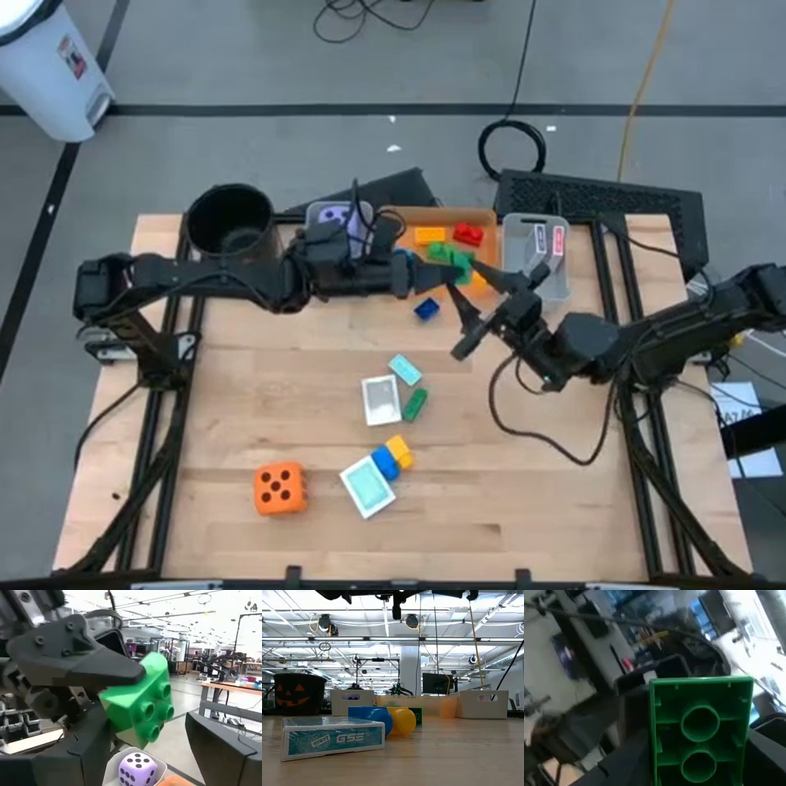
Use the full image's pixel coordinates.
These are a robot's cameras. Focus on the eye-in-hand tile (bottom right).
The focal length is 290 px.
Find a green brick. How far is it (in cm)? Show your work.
Pixel: (699, 743)
Edge pixels: (652, 745), (746, 742)
Span in the image = √((746 - 652)² + (745 - 742)²) = 94 px
Actual span ≈ 3.1 cm
Distance from the camera = focal length · actual span / span in the image = 290 · 3.1 / 94 = 9.6 cm
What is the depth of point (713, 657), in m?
0.45
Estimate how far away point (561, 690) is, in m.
2.66
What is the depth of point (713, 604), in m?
4.63
